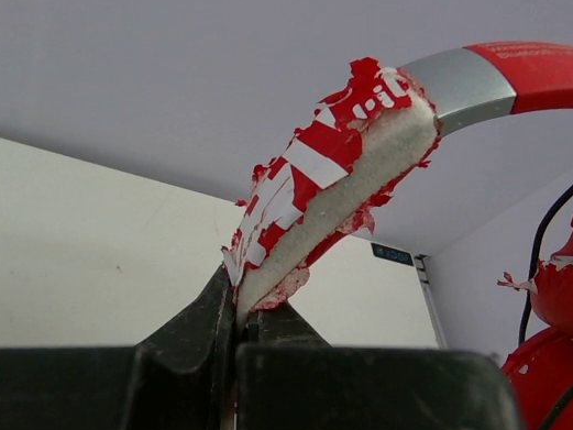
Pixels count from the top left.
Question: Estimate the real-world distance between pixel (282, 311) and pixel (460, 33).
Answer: 533 mm

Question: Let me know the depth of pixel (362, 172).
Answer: 86 mm

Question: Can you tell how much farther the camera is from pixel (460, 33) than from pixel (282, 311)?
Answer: 428 mm

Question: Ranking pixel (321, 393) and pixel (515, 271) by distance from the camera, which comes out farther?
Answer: Pixel (515, 271)

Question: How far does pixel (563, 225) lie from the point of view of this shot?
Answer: 744 mm

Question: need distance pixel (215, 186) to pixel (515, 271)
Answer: 558 mm

